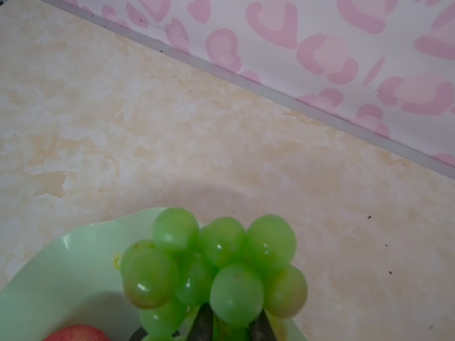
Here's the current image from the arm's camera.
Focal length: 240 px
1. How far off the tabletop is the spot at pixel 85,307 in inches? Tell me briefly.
Its height is 0.9 in.
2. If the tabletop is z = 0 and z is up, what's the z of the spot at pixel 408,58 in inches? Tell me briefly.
Its height is 3.2 in.
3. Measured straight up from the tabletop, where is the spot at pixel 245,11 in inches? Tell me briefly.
It's 2.7 in up.
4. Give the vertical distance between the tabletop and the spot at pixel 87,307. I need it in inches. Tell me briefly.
It's 0.8 in up.
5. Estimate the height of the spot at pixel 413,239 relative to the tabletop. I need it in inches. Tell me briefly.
Its height is 0.0 in.
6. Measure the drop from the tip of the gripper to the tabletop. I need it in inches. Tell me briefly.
I'd estimate 5.3 in.
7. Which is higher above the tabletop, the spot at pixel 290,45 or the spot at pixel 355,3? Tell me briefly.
The spot at pixel 355,3 is higher.
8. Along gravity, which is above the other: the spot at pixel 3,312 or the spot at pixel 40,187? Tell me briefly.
The spot at pixel 3,312 is higher.
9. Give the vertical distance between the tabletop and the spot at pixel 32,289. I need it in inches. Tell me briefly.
It's 2.3 in up.
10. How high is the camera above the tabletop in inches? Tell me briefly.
It's 9.5 in up.
